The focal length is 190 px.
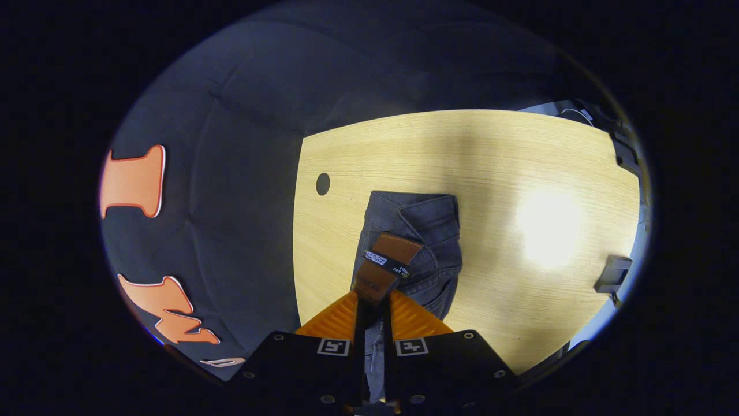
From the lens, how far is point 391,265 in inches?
4.87

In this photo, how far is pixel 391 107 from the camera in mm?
569

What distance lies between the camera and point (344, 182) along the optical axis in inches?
13.92

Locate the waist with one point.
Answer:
[433, 209]

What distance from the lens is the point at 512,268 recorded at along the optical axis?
0.552 feet

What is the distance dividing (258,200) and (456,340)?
1.565 feet

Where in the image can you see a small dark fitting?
(613, 273)

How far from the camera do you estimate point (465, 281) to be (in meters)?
0.21

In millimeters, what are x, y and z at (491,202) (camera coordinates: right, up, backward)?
(147, 14, -191)

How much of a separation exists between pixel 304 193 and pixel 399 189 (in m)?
0.28

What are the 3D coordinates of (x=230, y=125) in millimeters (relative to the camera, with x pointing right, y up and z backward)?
(-312, 220, -275)

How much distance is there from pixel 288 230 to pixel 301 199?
116 mm

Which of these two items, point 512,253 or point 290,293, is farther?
point 290,293

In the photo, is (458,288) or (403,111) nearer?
(458,288)

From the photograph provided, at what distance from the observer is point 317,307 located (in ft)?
1.48

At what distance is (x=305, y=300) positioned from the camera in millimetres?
499

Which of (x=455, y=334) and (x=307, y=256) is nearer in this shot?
(x=455, y=334)

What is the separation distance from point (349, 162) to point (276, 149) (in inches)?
8.73

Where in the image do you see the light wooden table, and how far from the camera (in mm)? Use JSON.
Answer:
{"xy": [519, 173], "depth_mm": 164}

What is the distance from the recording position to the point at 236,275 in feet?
1.21
